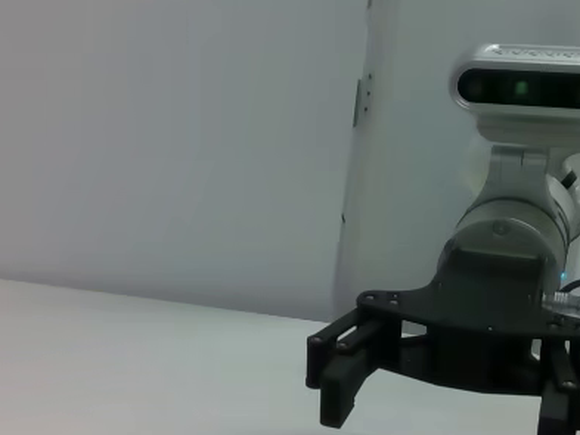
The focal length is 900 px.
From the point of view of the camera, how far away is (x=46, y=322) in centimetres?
73.9

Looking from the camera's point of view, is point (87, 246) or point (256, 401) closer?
point (256, 401)

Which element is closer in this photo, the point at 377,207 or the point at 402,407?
the point at 402,407

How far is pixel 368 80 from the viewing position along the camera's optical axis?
2.646 ft

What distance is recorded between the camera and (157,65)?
799 millimetres

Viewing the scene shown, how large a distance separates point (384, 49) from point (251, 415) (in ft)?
1.194

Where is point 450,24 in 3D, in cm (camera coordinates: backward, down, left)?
(-79.5, -17.1, -14.2)

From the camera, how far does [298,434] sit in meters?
0.578

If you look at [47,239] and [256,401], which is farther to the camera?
[47,239]

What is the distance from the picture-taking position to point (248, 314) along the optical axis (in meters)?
0.814

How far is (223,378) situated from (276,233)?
0.200m

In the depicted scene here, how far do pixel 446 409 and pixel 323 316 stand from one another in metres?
0.215

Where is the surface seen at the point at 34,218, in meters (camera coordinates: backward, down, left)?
(-0.833, 0.001, 0.234)

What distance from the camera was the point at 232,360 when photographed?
69.5 centimetres

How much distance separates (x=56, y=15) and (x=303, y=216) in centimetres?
27.9

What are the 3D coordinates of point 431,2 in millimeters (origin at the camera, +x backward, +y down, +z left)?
(-792, -190, -125)

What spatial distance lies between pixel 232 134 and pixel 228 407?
0.286 m

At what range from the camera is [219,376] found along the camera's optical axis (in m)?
0.658

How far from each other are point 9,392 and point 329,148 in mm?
353

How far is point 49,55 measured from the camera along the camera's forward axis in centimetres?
80.3

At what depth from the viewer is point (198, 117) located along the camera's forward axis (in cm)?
80.6
